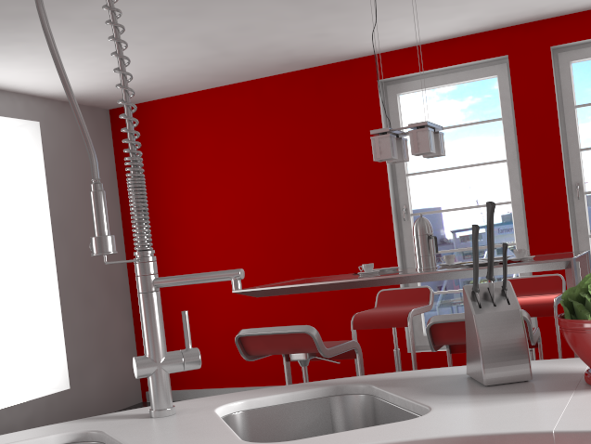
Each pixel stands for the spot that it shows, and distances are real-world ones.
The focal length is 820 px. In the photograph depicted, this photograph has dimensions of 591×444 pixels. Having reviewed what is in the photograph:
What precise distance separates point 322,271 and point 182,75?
73.3 inches

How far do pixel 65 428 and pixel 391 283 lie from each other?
101 inches

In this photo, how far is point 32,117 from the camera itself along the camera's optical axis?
21.3ft

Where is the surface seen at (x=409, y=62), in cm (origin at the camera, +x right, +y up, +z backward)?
(86, 120, -623)

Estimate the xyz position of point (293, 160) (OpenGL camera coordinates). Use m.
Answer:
(-0.01, 0.49, -6.64)

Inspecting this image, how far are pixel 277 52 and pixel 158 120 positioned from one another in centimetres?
164

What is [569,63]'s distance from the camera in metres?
5.84

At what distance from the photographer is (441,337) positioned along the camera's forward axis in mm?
3188

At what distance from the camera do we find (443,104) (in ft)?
20.5

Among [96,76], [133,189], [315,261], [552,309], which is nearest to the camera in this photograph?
[133,189]

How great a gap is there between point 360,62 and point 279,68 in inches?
24.8

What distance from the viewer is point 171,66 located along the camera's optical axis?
6059 mm

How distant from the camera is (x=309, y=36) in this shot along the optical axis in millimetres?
5628

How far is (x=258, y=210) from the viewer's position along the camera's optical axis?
678cm

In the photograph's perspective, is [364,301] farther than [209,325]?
No

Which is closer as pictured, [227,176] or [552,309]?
[552,309]

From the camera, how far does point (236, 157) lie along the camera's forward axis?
22.5 feet

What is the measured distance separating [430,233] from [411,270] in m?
0.22

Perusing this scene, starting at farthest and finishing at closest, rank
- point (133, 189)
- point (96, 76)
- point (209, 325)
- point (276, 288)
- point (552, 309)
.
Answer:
point (209, 325) > point (96, 76) > point (552, 309) > point (276, 288) > point (133, 189)

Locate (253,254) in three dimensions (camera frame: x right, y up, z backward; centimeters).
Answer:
(-34, -27, -680)

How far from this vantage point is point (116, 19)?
1567 millimetres

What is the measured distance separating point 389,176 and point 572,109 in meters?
1.43
